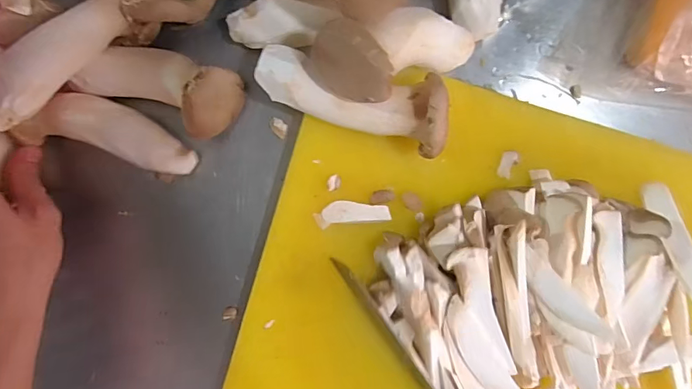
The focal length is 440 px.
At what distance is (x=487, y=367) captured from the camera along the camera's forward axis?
0.32 metres

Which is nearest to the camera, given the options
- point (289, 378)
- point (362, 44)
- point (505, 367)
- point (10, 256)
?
point (362, 44)

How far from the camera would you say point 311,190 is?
1.119 feet

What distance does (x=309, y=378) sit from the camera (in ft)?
1.16

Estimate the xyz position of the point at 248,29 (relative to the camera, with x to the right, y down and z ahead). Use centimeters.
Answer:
(-7.3, -12.4, 32.8)

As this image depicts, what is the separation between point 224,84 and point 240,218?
0.11m

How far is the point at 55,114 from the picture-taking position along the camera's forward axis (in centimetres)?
31.8

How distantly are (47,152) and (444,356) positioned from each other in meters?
0.35

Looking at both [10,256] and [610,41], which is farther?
[610,41]

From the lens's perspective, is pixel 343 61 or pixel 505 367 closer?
pixel 343 61

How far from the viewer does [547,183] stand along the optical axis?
32.8cm

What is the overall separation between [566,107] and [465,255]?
16.4 centimetres

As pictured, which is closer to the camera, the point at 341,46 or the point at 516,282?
the point at 341,46

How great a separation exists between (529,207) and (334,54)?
6.99 inches

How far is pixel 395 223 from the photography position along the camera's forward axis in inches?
13.44

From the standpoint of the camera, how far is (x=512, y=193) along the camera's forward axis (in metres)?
0.33

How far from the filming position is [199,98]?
311mm

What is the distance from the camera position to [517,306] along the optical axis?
30.3cm

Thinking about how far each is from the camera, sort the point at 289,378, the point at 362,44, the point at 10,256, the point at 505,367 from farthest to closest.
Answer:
1. the point at 289,378
2. the point at 505,367
3. the point at 10,256
4. the point at 362,44

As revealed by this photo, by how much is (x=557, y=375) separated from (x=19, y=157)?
1.369ft

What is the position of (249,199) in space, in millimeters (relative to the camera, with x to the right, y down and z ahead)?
(-78, 4, 362)

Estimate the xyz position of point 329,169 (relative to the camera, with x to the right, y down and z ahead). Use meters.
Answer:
(-0.013, -0.020, 0.339)

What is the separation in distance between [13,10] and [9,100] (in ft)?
0.30
